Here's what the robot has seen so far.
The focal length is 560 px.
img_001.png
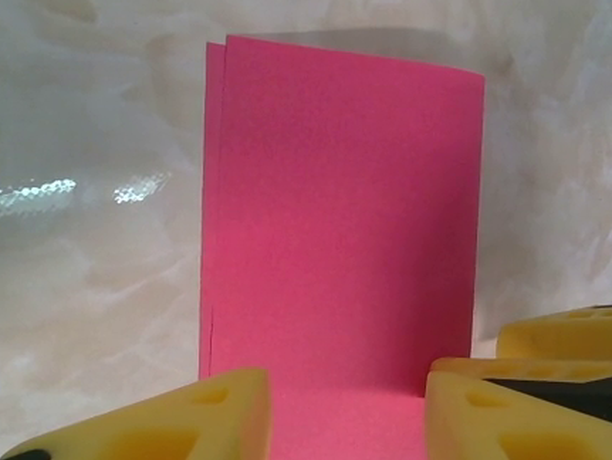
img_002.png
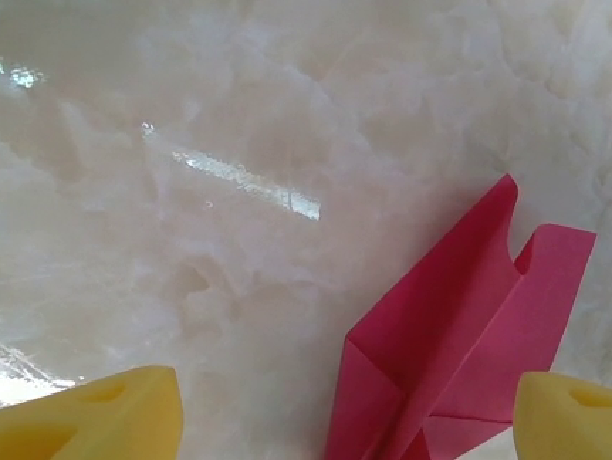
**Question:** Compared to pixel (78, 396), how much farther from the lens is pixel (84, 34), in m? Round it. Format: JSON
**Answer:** {"value_m": 0.07}

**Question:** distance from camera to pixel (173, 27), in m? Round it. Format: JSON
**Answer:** {"value_m": 0.16}

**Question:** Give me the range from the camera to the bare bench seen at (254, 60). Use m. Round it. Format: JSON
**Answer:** {"value_m": 0.17}

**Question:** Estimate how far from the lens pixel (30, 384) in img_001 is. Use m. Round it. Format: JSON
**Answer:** {"value_m": 0.13}

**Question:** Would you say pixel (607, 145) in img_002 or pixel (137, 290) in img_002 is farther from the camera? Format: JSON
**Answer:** {"value": "pixel (607, 145) in img_002"}

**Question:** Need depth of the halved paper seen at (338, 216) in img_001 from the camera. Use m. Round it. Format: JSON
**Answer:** {"value_m": 0.15}

